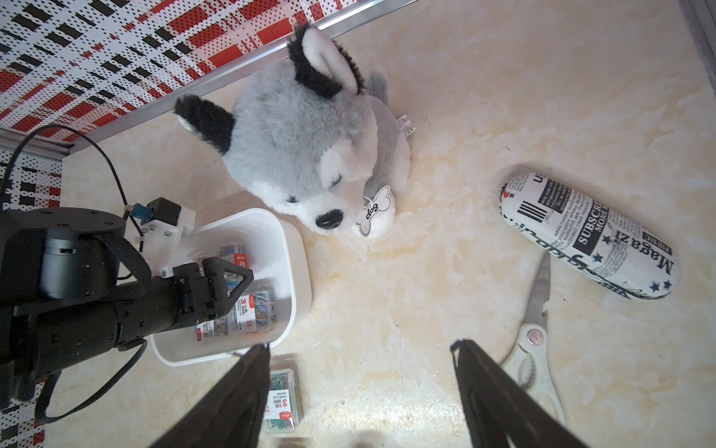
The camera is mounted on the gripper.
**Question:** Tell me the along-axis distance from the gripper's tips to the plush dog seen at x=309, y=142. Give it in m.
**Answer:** About 0.091m, forward only.

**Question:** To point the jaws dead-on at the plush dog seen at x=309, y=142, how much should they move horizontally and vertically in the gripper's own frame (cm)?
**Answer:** Move the gripper 3.2cm to the left and 6.0cm up.

